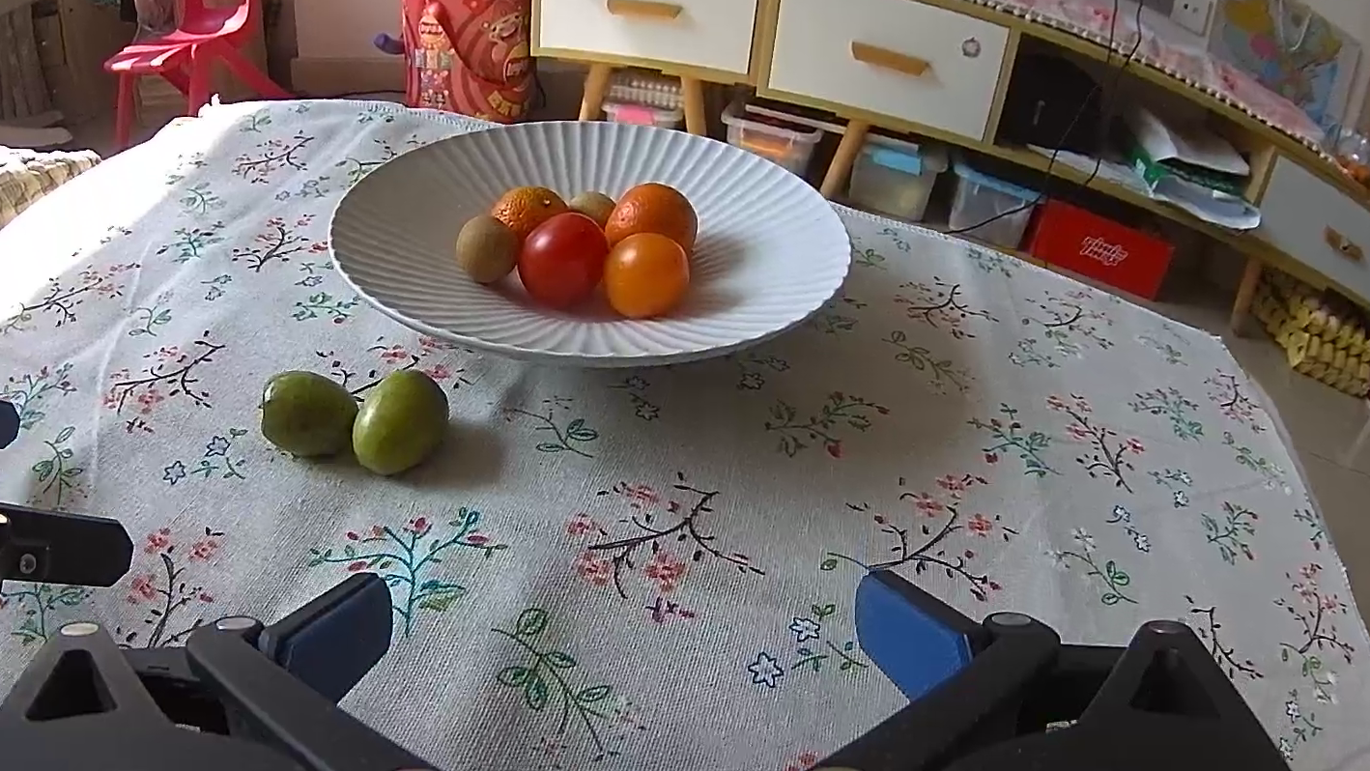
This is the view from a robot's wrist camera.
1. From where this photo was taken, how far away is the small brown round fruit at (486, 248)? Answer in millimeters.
271 millimeters
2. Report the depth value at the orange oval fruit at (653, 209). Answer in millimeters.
280 millimeters
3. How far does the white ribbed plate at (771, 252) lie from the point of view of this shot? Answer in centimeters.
29.0 centimeters
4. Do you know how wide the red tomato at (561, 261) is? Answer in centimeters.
3.2 centimeters
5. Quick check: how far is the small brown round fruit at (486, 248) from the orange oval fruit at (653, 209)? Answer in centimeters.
6.8 centimeters
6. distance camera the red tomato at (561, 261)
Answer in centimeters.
26.6 centimeters
